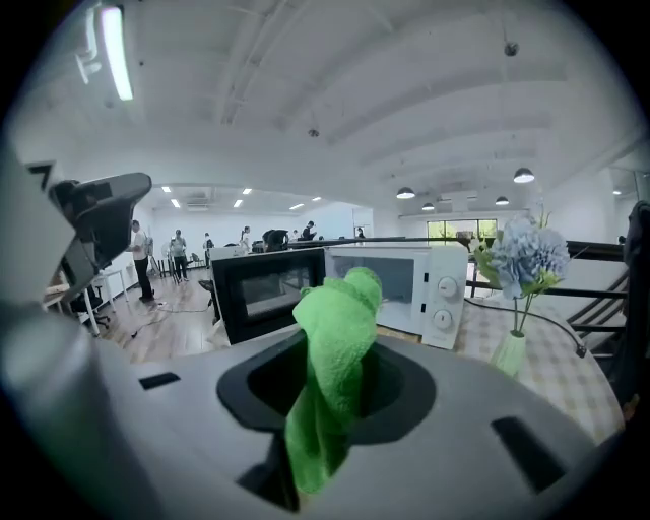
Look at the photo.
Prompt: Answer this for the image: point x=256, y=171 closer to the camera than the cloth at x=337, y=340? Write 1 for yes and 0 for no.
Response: 0

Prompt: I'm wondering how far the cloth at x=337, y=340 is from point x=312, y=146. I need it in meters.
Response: 4.40 m

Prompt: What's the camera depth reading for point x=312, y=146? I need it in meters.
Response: 3.41 m

